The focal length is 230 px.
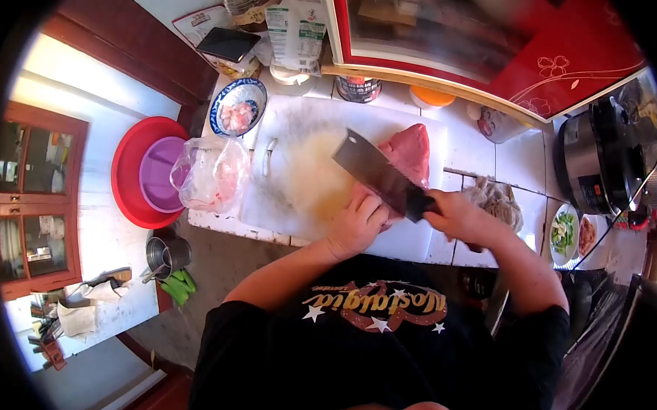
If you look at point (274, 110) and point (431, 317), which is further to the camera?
point (274, 110)

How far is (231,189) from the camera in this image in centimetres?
44.5

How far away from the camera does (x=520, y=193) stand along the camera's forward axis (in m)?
0.400

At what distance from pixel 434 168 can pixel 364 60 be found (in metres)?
0.266

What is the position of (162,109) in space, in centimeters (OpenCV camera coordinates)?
(-115.7, -66.5, 113.1)

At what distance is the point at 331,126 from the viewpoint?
1.456 feet

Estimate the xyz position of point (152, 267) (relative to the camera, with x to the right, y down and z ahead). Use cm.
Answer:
(-140.4, 48.7, 133.0)

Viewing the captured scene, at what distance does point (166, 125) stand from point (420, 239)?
169.1cm

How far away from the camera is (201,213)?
0.505 m

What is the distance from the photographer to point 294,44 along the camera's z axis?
1.028ft

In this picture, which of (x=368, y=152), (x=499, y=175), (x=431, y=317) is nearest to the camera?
(x=431, y=317)

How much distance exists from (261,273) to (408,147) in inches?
13.04

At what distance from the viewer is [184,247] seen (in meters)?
1.423

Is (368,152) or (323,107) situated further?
(323,107)

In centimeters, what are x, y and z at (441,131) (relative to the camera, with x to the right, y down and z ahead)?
(24.5, -16.3, 43.0)

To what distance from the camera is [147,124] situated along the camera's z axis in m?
1.110

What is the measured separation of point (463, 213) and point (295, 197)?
0.310 m

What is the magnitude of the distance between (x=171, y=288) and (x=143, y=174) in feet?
3.096

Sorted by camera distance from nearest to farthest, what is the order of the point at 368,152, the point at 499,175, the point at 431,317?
the point at 431,317 < the point at 368,152 < the point at 499,175

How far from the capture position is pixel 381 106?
44.5cm

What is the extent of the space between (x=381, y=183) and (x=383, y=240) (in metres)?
0.110

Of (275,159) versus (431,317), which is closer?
(431,317)

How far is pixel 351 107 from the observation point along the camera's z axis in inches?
17.70
